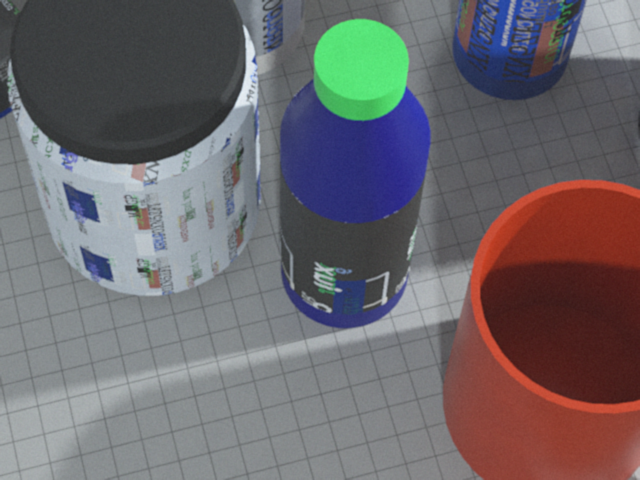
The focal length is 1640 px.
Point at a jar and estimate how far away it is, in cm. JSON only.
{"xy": [140, 135], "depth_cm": 55.3}
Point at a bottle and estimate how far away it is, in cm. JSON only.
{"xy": [351, 178], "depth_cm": 54.9}
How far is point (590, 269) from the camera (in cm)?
62.5
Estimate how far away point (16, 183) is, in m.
0.684
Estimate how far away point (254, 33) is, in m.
0.678
